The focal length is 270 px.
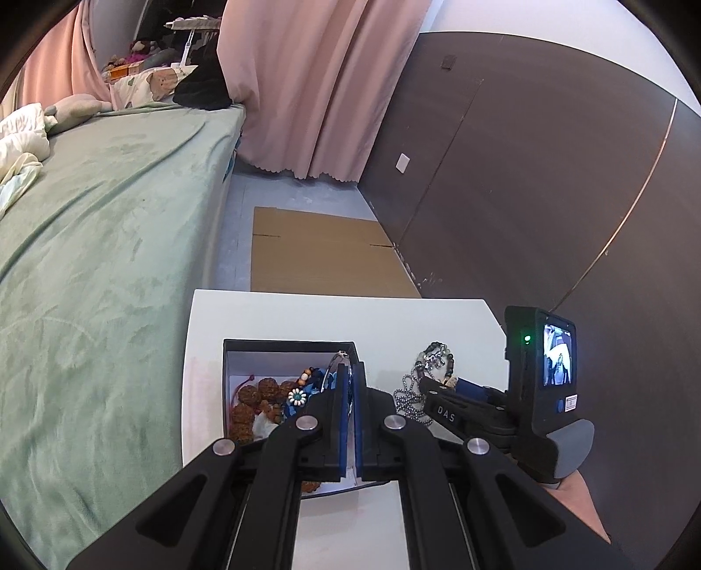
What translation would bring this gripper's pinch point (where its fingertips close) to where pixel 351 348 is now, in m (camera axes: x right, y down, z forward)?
(0.001, 0.005, 0.087)

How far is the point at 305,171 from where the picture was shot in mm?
1452

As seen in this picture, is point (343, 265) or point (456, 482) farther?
point (343, 265)

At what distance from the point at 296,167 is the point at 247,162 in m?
0.304

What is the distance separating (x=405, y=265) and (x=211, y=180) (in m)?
0.954

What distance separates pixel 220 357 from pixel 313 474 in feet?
0.652

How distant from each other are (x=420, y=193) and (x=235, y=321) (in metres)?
1.100

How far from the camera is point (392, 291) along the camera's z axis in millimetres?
1101

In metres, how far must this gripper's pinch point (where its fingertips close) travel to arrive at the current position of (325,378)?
0.081

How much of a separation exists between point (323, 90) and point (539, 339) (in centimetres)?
148.3

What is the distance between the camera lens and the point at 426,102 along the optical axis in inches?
40.36

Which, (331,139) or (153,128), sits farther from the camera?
(331,139)

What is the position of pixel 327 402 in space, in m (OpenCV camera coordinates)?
(-0.008, 0.037, 0.092)

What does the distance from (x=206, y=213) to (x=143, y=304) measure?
25.3 cm

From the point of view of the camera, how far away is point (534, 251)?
64.5cm

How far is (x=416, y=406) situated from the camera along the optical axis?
263mm

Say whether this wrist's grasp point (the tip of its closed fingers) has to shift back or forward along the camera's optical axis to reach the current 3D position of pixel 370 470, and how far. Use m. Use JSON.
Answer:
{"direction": "back", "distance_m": 0.065}

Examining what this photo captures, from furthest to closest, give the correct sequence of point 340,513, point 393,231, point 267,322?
point 393,231
point 267,322
point 340,513

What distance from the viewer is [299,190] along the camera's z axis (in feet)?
4.853

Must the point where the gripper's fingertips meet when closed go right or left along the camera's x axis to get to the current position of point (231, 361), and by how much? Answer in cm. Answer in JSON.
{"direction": "left", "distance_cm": 9.4}

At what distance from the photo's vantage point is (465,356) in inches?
13.19

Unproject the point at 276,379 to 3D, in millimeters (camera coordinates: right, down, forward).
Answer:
(-67, 71, 228)

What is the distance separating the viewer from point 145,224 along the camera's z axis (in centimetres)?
31.1

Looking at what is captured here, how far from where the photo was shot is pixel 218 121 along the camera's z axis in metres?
0.752

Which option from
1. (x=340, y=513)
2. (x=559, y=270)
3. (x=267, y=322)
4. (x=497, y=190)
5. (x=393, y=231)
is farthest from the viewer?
(x=393, y=231)

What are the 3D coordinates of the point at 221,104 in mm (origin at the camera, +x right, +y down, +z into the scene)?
(-594, -901, 893)

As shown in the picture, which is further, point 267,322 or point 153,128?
point 153,128
